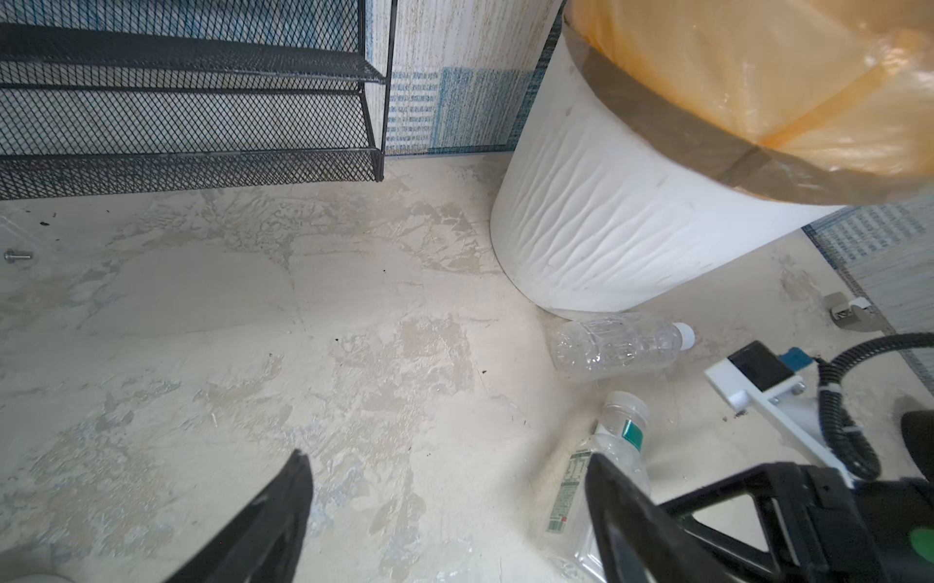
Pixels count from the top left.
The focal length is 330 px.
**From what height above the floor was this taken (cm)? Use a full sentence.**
The camera is 33.6cm above the floor.

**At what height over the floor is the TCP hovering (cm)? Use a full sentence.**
To bring its tips level with the floor, the hand must descend 23.1cm.

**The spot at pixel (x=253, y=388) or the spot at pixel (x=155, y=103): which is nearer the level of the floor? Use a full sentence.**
Of the spot at pixel (x=253, y=388) and the spot at pixel (x=155, y=103), the spot at pixel (x=253, y=388) is lower.

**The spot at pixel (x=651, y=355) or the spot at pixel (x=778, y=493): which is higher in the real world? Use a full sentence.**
Of the spot at pixel (x=651, y=355) and the spot at pixel (x=778, y=493), the spot at pixel (x=778, y=493) is higher.

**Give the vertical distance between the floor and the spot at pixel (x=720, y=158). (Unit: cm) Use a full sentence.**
Measured up from the floor, the spot at pixel (x=720, y=158) is at 24.0cm.

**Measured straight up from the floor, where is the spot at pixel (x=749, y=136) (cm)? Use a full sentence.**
Measured up from the floor, the spot at pixel (x=749, y=136) is at 25.5cm.

